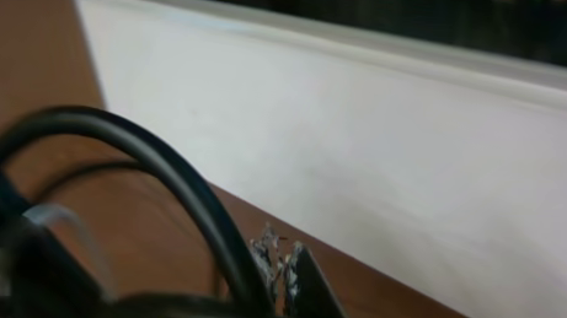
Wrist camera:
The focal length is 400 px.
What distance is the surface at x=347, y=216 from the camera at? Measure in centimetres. 66.2 centimetres.
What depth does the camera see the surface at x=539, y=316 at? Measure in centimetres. About 53.2 centimetres.
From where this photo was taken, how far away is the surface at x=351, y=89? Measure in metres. Depth: 0.537 metres.
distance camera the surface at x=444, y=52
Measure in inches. It's 18.9 inches away.
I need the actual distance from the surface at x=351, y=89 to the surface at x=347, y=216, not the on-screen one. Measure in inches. Looks like 8.9 inches.
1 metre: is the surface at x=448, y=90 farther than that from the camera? No
